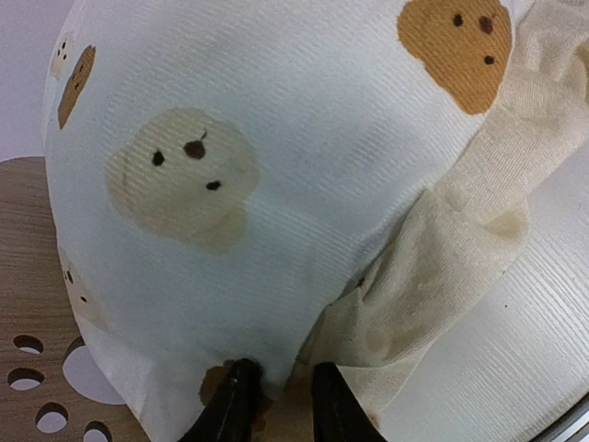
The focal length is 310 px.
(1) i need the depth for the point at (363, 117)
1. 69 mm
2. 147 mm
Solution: 1
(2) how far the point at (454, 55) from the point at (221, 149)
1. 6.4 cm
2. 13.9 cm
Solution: 1
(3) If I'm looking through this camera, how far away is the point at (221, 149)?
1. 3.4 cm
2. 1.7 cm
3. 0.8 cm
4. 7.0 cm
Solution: 4
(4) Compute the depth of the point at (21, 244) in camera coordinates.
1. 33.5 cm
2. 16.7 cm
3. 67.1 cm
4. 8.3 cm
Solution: 2
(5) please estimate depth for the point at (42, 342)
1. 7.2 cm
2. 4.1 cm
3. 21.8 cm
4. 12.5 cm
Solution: 4
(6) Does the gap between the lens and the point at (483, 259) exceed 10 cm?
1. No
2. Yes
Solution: 1
